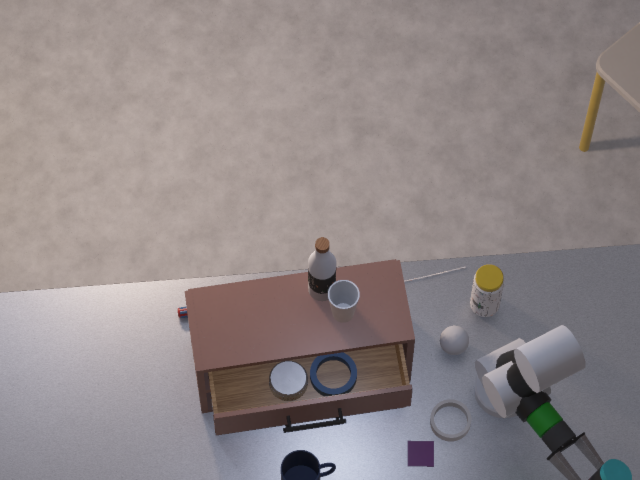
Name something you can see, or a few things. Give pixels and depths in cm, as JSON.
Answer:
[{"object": "can", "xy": [288, 380], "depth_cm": 479.1}, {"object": "bottle", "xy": [321, 270], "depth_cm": 464.8}]

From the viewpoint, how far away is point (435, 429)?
4.902 m

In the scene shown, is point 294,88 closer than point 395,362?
No

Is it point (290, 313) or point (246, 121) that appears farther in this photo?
point (246, 121)

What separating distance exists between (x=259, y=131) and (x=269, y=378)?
145.3 centimetres

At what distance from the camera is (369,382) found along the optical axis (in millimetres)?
4827

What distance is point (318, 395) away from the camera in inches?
189.51

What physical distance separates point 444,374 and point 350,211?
1.114m

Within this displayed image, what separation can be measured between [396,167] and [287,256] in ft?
1.322

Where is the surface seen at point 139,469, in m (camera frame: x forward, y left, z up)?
(4.885, 0.400, -0.509)

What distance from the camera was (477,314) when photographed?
5.038 meters

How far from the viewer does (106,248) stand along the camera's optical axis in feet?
19.561

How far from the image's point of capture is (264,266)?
5941mm

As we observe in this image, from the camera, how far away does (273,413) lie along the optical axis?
4.712 m

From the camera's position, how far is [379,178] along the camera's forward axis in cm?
605.5

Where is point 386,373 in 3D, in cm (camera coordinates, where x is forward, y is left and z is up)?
(483.6, -14.6, -29.3)

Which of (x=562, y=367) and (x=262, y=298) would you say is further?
(x=262, y=298)

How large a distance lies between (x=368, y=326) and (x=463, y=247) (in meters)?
1.253
